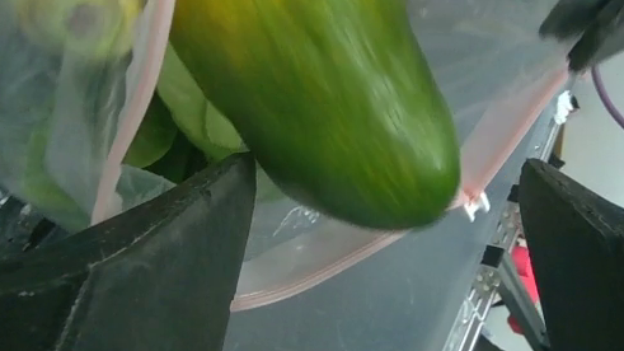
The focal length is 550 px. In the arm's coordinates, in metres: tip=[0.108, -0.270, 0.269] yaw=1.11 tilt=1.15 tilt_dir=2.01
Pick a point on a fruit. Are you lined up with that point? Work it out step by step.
Fruit: pixel (292, 37)
Going straight down, the gripper lands at: (10, 107)
Offset right in the picture ~ -0.045 m, ignoring height (the point only appears right of the landing spot because of the viewpoint)
Offset up in the picture ~ 0.034 m
Picture right, in the arm's axes = (cos(yaw), sin(yaw)) = (cos(1.11), sin(1.11)) = (0.445, 0.896)
Picture up, in the arm's axes = (-sin(yaw), cos(yaw)) = (-0.896, 0.445)
Move = offset right * picture right + offset up * picture up = -0.045 * (0.445, 0.896) + 0.034 * (-0.896, 0.445) = (-0.050, -0.025) m
Target = tip + move = (0.108, -0.270) + (-0.050, -0.025) = (0.058, -0.295) m
Length of the move = sqrt((-0.050)**2 + (-0.025)**2) = 0.056 m
Lined up (within 0.02 m)? 0.056 >= 0.02, so no
